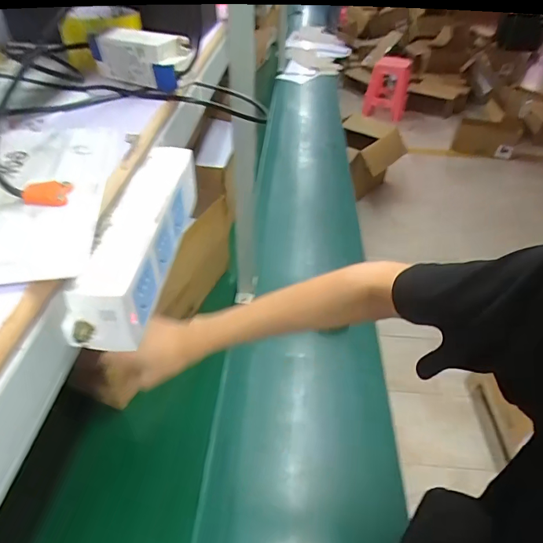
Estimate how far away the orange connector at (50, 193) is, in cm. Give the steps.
Edges: (21, 192), (71, 192)
Actual size ≈ 2.8 cm
Size in pixels = 71 − 21 = 50 px
Focal length ≈ 400 px
Depth = focal length × actual size / size in pixels = 400 × 2.8 / 50 = 22.4 cm
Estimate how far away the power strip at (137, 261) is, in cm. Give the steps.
Edges: (180, 147), (89, 349)
Actual size ≈ 15.2 cm
Size in pixels = √((180 − 89)² + (349 − 147)²) = 222 px
Depth = focal length × actual size / size in pixels = 400 × 15.2 / 222 = 27.4 cm
